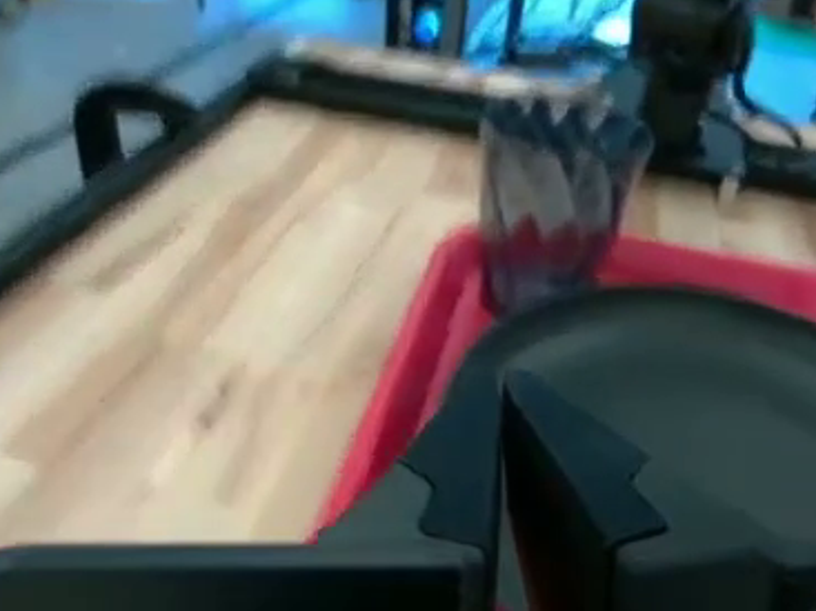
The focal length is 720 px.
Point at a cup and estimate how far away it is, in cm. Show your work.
Position in the image: (565, 147)
Edges: (481, 204), (624, 207)
Apparent size = √((624 − 481)² + (207 − 204)²) = 143 px
True size ≈ 7.5 cm
Depth = focal length × true size ÷ apparent size = 720 × 7.5 ÷ 143 = 37.8 cm
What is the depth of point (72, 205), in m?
0.46
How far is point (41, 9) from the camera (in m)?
3.40
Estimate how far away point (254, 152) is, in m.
0.57
